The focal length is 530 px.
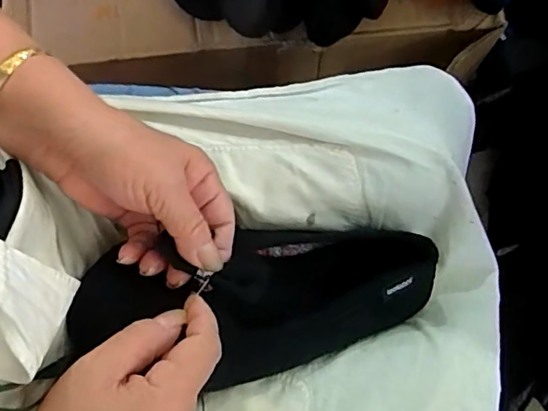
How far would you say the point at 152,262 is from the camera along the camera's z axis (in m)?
0.323

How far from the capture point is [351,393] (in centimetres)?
36.0

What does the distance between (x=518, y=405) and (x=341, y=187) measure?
51.7 cm

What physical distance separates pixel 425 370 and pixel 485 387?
1.61 inches

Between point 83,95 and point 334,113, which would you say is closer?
point 83,95

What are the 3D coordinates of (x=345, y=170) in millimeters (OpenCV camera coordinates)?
(52, -25, 383)

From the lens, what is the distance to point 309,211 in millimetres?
387

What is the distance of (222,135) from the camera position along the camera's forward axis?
38.7cm

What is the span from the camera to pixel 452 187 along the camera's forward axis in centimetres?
40.2

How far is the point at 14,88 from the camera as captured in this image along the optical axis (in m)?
0.291

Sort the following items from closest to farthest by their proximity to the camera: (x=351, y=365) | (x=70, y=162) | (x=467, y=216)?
1. (x=70, y=162)
2. (x=351, y=365)
3. (x=467, y=216)

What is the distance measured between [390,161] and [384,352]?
137mm

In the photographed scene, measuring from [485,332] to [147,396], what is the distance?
0.259 m

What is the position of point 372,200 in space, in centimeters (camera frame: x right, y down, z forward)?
(7.3, -0.3, 39.4)

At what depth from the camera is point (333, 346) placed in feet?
1.228

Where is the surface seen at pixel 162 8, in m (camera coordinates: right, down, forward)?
(-0.122, -0.215, 0.577)

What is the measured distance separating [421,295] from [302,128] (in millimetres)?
153

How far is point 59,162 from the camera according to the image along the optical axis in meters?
0.307

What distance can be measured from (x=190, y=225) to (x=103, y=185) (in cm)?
5.4

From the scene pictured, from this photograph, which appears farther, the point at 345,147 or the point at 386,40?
the point at 386,40

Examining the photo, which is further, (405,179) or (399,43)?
(399,43)

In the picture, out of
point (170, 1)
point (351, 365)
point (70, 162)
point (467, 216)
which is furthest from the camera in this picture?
point (170, 1)

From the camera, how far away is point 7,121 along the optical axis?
301 millimetres
